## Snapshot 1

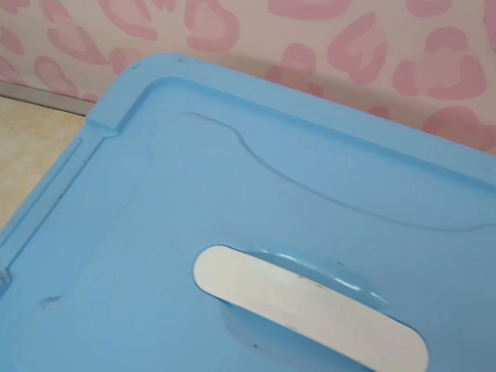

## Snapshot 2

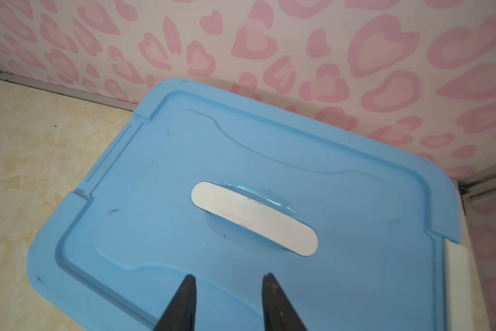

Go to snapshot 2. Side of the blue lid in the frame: left.
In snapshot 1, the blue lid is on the left.
